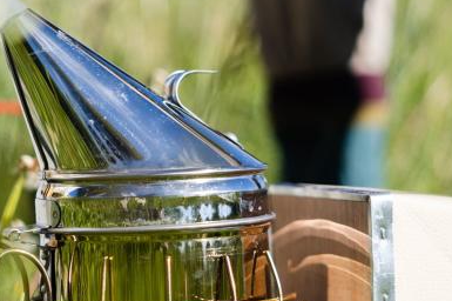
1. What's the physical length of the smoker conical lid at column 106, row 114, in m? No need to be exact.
0.12 m.
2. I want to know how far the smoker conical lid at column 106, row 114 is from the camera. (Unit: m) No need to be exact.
0.70 m or so.
